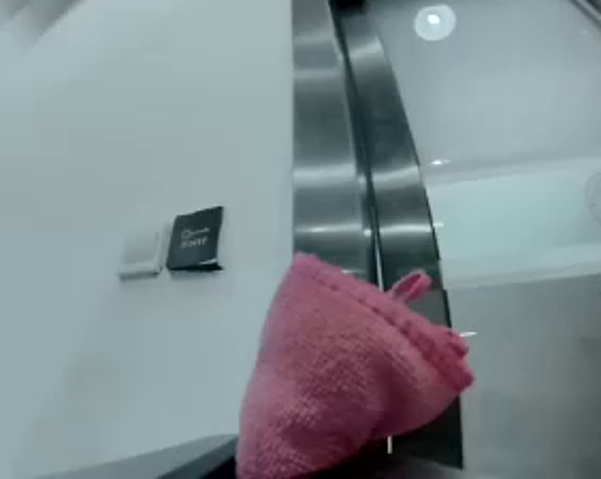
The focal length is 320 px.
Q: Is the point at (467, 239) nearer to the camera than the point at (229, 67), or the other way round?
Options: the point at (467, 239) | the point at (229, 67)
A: the point at (467, 239)
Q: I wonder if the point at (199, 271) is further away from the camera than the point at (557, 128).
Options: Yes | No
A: No
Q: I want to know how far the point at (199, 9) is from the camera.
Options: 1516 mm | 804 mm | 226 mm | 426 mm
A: 804 mm
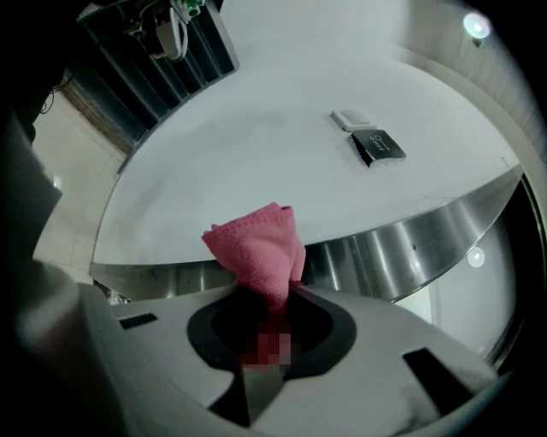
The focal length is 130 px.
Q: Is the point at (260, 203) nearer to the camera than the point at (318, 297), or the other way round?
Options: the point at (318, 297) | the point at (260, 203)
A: the point at (318, 297)
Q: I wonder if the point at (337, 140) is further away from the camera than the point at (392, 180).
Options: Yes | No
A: Yes
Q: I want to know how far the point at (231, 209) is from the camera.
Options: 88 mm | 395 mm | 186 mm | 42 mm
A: 186 mm
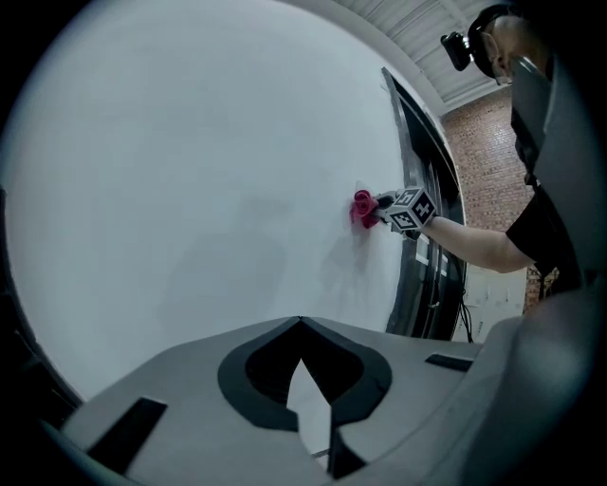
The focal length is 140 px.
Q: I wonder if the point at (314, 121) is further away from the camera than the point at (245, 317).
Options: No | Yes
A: Yes
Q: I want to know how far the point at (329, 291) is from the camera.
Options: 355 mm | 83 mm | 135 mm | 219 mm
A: 355 mm
